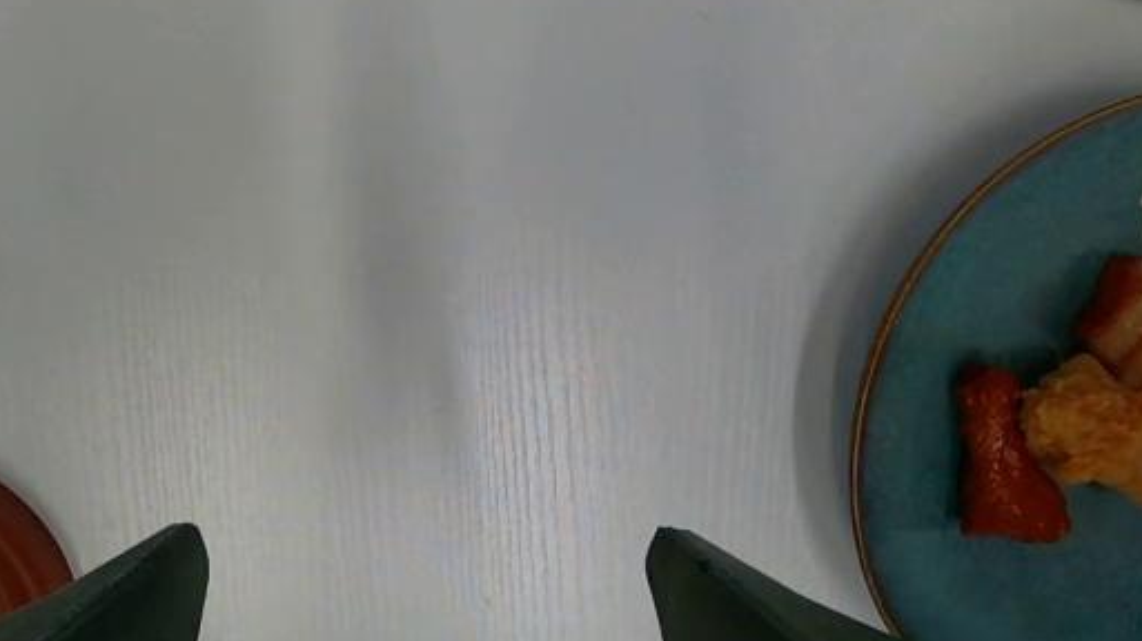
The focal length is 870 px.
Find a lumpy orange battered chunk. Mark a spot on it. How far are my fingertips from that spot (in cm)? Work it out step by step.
Where the fingertips would meet: at (432, 555), depth ~ 14.9 cm
Lumpy orange battered chunk: at (1087, 423), depth ~ 26.2 cm
Forward = object depth - fingertip depth = 26.2 - 14.9 = 11.3 cm
Right of the fingertips ~ 19.8 cm
Down from the fingertips ~ -2.5 cm
Total distance = sqrt(forward**2 + right**2 + down**2) = sqrt(11.3**2 + 19.8**2 + (-2.5)**2) = 22.9 cm
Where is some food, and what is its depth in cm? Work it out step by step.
Pixel: (1011, 499)
Edges: (1008, 373), (1016, 539)
Size in pixels = sqrt((1016 - 1008)**2 + (539 - 373)**2) = 166 px
Actual size ~ 5.4 cm
Depth = focal length * actual size / size in pixels = 870 * 5.4 / 166 = 28.3 cm
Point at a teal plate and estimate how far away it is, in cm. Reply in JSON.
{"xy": [1042, 617], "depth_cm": 30.0}
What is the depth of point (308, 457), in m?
0.281
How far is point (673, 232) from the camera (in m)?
0.277
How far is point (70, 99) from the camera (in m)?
0.255
